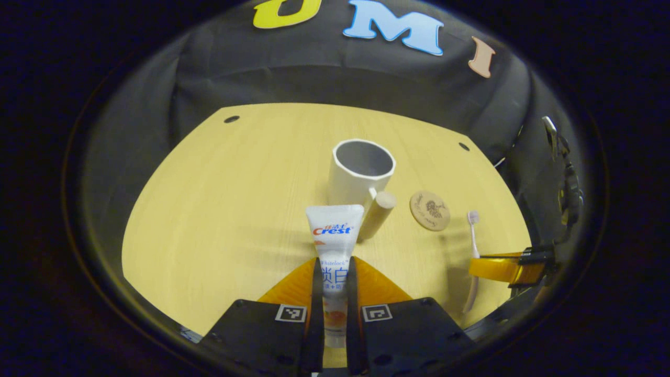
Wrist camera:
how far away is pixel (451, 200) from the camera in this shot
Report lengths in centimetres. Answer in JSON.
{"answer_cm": 35.9}

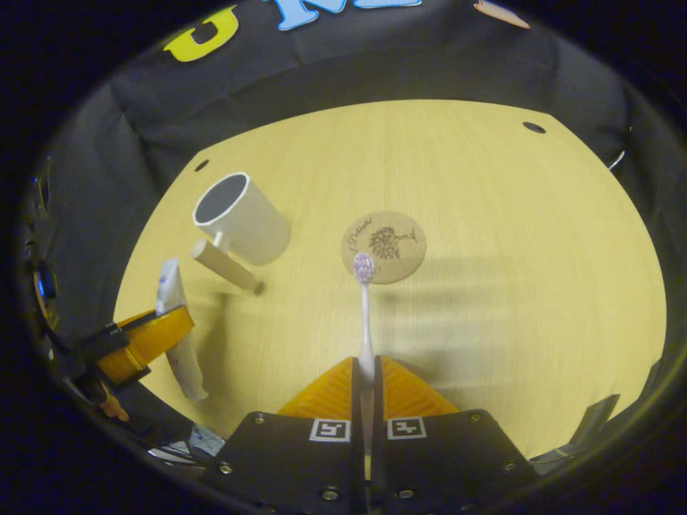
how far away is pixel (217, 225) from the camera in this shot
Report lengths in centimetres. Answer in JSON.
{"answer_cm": 18.5}

